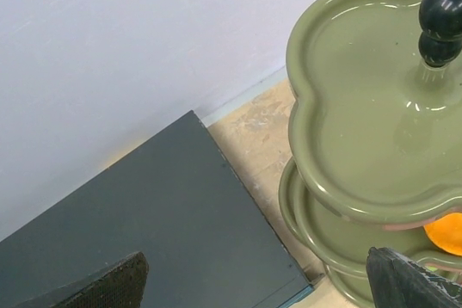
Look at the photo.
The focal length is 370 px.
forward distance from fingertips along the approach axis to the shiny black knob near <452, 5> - 10.1 cm
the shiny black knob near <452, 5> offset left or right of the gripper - 8.9 cm right
